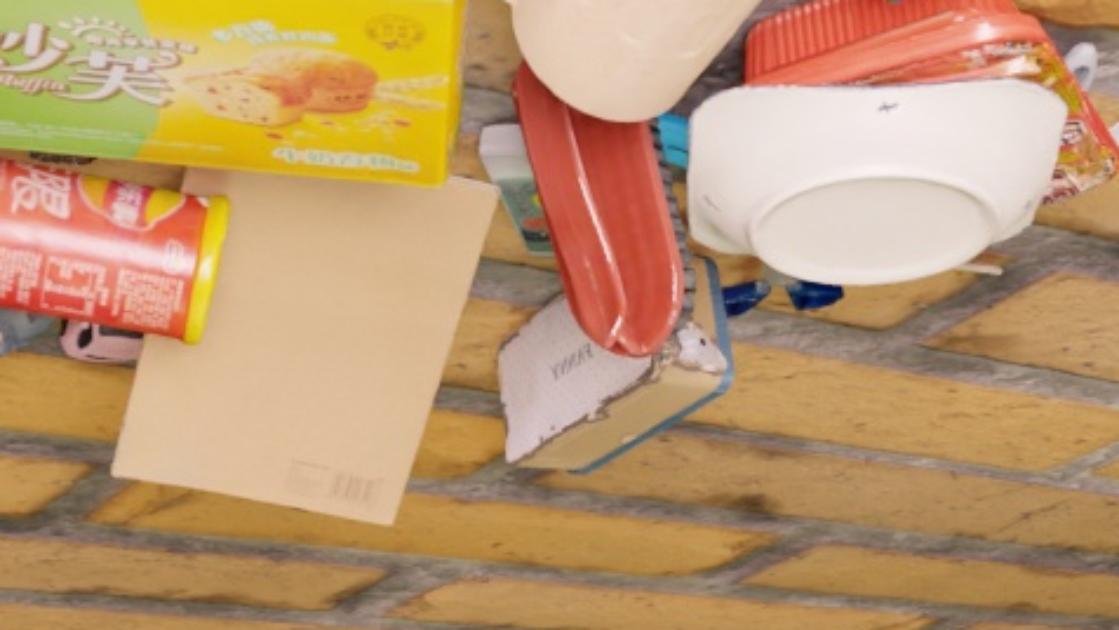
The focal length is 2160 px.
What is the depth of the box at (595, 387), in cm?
125.4
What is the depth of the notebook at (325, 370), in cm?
107.3
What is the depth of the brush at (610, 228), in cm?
98.1
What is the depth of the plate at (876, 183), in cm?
96.1
